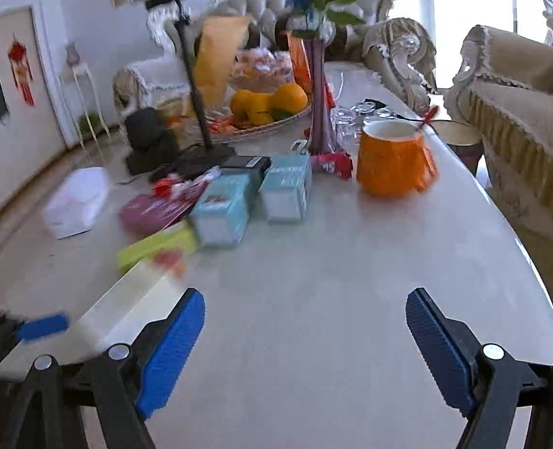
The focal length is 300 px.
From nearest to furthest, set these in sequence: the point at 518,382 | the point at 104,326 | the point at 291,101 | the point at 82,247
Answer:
the point at 518,382 < the point at 104,326 < the point at 82,247 < the point at 291,101

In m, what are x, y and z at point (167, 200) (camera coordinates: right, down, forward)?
(-0.150, -0.032, 0.387)

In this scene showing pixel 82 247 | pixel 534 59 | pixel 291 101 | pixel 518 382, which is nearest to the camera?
pixel 518 382

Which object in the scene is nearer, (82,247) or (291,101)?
(82,247)

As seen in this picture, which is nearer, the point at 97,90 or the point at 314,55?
the point at 314,55

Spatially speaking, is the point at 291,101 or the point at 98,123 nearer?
the point at 291,101

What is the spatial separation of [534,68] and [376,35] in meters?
0.753

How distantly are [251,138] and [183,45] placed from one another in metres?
0.231

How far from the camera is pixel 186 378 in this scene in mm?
208

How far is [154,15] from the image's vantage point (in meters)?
1.546

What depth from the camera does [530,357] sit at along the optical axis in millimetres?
147

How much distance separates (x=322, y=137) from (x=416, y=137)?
186mm

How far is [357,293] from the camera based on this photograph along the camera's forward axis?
0.815 feet

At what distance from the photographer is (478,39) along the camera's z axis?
83.7 centimetres

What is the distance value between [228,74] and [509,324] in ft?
2.581

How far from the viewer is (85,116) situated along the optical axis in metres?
2.751

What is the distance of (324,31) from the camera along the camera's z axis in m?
0.367

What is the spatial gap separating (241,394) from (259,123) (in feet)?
1.725

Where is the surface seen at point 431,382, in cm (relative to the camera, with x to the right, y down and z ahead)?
(10.6, 11.5, 16.6)

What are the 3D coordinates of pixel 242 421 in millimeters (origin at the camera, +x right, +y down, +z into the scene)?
(-28, 139, 174)

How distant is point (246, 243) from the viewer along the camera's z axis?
331 mm

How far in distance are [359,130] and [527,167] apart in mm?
566

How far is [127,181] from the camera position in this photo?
544mm
